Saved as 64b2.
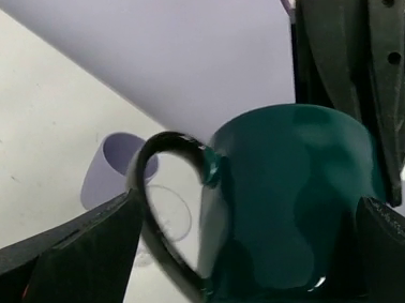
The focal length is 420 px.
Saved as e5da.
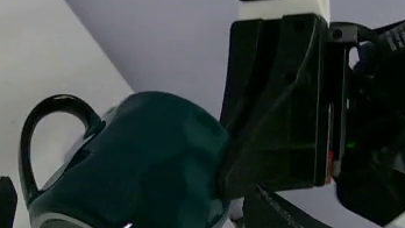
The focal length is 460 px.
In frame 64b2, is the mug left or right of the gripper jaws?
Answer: Right
